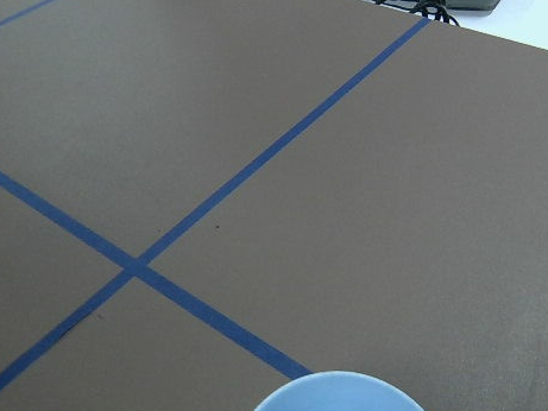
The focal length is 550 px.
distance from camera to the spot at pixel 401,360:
298 mm
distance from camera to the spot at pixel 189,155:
442 mm
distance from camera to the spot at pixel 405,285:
333 mm
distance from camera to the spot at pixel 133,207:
404 mm
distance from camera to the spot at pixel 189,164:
433 mm
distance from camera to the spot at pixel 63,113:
499 mm
